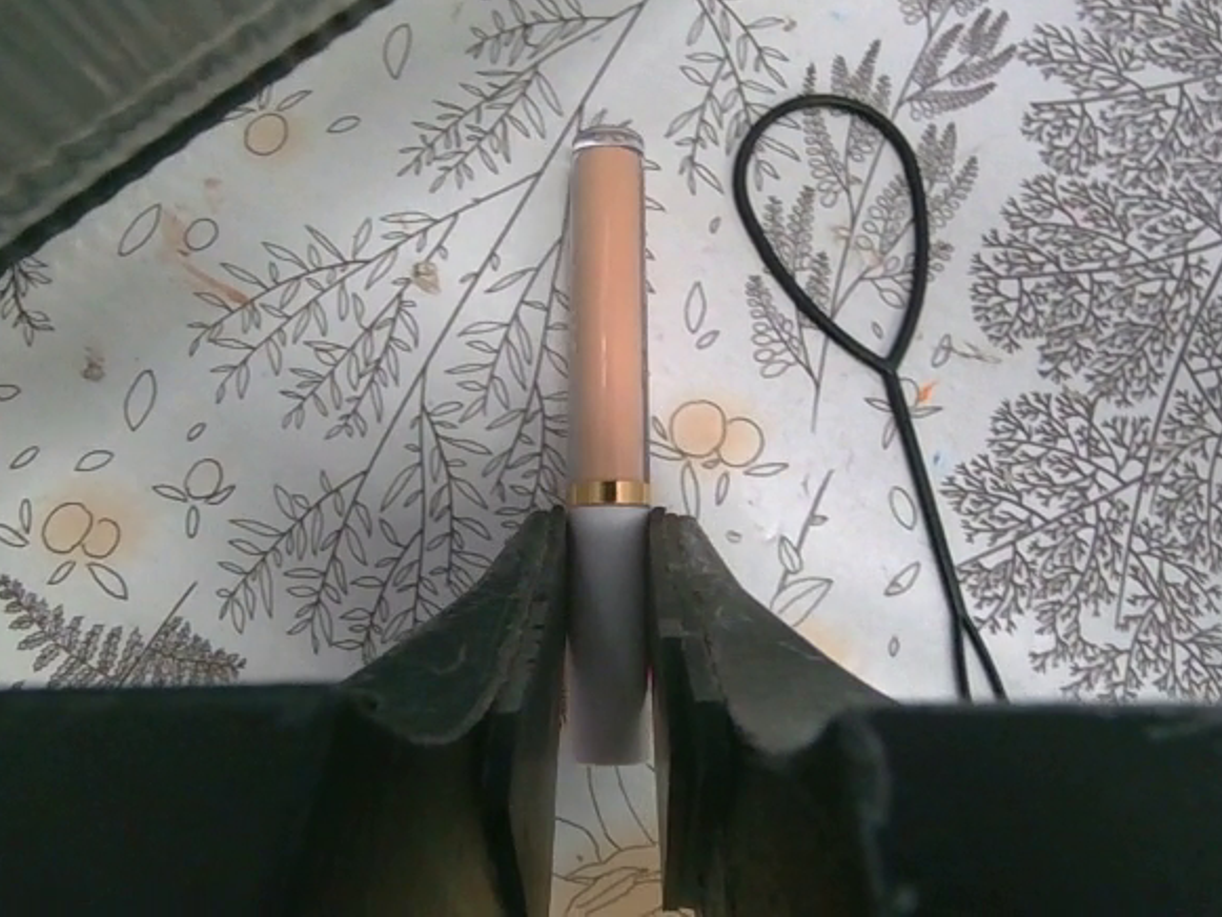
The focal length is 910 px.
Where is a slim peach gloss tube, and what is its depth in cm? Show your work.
Position in the image: (606, 234)
Edges: (573, 446), (646, 446)
Size in pixels = 646 − 573 = 73 px
Real size ≈ 1.2 cm
Depth = focal length × real size ÷ size in pixels = 910 × 1.2 ÷ 73 = 15.0 cm
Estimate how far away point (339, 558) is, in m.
0.15
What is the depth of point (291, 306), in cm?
16.1
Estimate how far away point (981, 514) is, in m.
0.15
